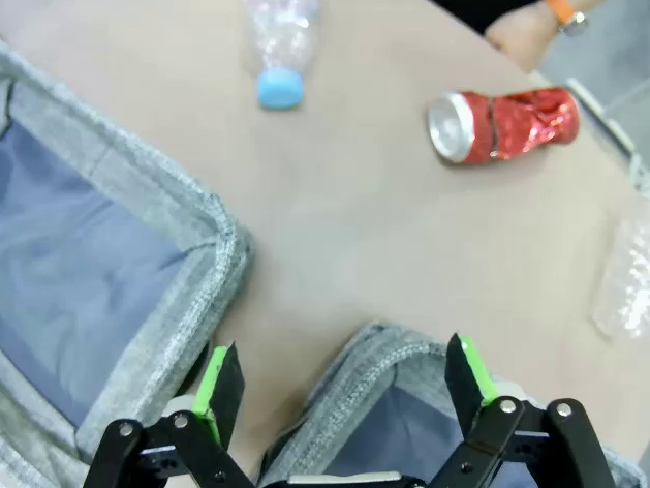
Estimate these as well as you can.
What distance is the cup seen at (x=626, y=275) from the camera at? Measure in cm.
The depth is 28.9 cm.
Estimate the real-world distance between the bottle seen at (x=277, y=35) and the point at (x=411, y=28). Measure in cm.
They're about 12.3 cm apart.
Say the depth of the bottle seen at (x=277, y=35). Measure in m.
Close to 0.253 m.
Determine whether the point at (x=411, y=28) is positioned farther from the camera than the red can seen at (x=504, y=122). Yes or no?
yes
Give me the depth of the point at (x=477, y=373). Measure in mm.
It's roughly 106 mm from the lens.
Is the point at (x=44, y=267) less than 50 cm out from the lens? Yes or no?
yes
